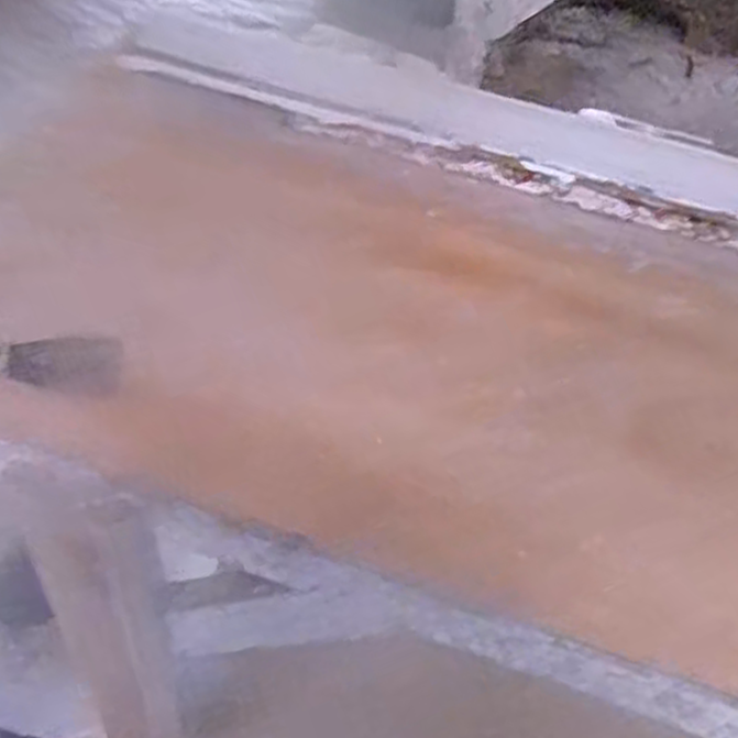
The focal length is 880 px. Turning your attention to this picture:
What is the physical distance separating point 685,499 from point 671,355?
15.6cm

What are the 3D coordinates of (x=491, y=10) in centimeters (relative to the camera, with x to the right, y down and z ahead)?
(24.4, -71.7, 173.2)

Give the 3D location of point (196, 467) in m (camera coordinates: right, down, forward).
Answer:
(-0.132, 0.075, 0.678)

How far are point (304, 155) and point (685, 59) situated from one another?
2169mm

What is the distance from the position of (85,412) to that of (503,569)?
1.123 feet

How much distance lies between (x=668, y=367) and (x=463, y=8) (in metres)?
1.212

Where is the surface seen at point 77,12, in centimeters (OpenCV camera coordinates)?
(-85.8, -105.0, 255.9)

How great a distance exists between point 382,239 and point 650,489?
13.41 inches

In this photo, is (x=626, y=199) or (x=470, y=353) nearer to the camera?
(x=470, y=353)

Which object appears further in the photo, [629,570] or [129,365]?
[129,365]

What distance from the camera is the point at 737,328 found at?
0.830 m

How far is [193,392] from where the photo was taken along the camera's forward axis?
2.345ft

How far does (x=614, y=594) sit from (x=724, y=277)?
0.377m

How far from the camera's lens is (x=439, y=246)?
2.796 ft

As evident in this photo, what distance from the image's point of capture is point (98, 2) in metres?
2.602

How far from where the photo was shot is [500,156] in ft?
2.925

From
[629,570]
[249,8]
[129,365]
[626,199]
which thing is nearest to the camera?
[629,570]

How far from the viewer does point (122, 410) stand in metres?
0.700

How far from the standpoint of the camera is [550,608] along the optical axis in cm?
64.3

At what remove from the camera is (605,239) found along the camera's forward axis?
0.882 meters

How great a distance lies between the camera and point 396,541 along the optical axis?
656 mm

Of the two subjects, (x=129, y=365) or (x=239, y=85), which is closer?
(x=129, y=365)

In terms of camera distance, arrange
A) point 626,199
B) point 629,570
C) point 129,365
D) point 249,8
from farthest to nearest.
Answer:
point 249,8 → point 626,199 → point 129,365 → point 629,570
